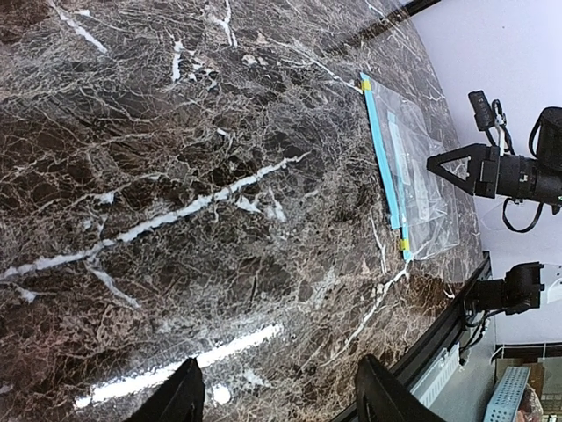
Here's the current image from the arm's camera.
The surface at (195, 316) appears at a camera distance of 17 cm.
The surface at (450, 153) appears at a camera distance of 34 cm.
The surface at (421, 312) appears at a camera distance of 35 cm.
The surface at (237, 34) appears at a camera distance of 24 cm.
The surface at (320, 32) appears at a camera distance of 32 cm.
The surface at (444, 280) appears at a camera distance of 42 cm.
